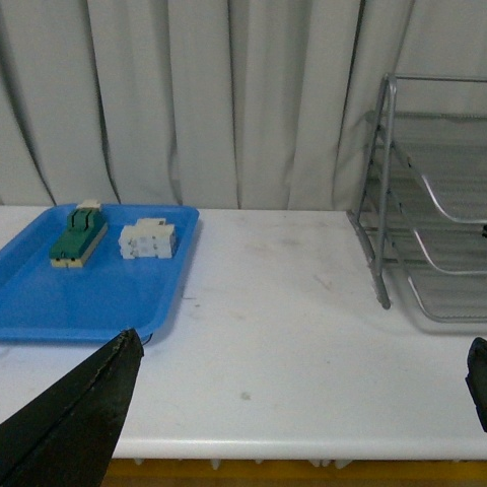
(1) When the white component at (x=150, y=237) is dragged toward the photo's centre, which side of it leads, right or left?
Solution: right
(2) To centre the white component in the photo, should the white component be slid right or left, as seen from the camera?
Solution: right
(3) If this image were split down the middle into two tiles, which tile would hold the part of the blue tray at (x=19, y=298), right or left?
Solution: left
